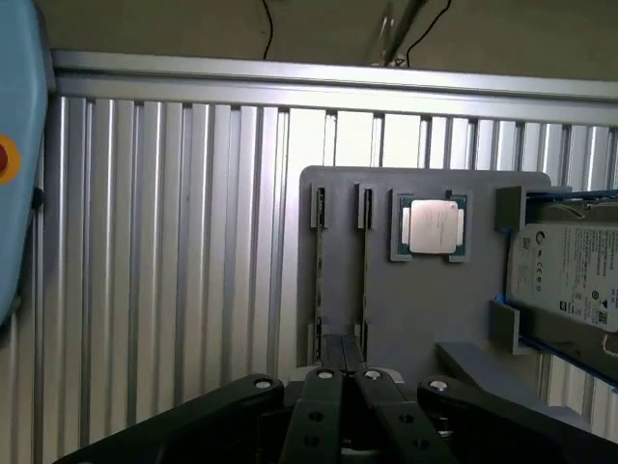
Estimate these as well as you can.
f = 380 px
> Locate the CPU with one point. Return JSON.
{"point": [430, 227]}
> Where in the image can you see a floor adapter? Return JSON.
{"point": null}
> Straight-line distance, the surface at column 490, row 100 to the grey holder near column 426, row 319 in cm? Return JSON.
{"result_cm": 19.5}
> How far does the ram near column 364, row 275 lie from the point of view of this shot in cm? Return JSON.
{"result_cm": 30.9}
